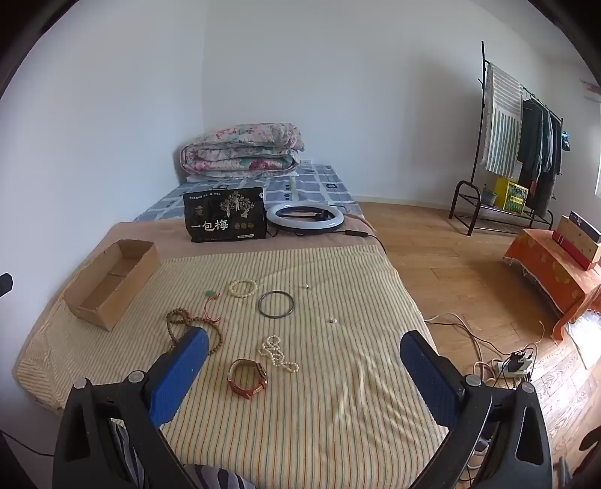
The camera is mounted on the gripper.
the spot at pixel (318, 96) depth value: 140.3 cm
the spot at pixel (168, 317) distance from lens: 38.1 cm
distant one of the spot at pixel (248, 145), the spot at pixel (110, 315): The spot at pixel (248, 145)
